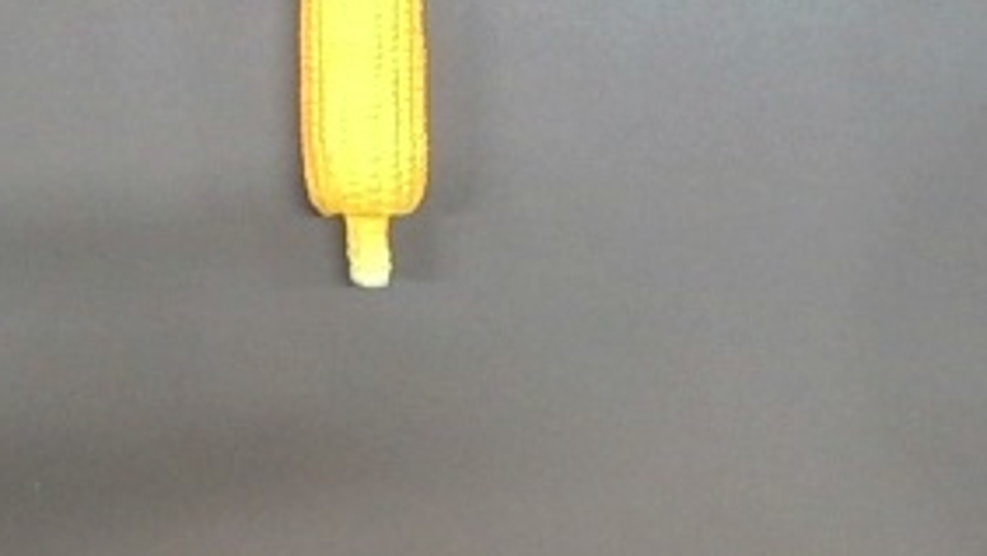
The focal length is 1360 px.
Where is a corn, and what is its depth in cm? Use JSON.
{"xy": [365, 131], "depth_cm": 53.5}
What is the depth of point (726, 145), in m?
0.570
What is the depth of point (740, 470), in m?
0.602
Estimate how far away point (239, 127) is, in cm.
57.2
